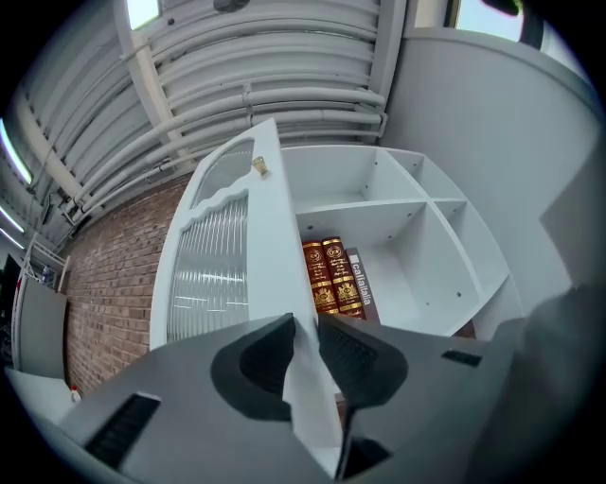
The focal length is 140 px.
Kindly provide the distance between the surface at (345, 161) and the surface at (329, 152).
Answer: About 79 millimeters.
Who is nearer to the camera, the surface at (384, 145) or the surface at (324, 252)?
Answer: The surface at (324, 252).
I want to know how far the surface at (396, 162) is from the camera.
Answer: About 435 millimeters.
I'm checking: the surface at (329, 152) further than 1000 millimeters from the camera? (Y/N)
Answer: N.
camera to the surface at (312, 267) distance pls
Answer: About 307 millimeters.
What is the distance between the camera and the surface at (418, 299)?
Answer: About 406 millimeters.
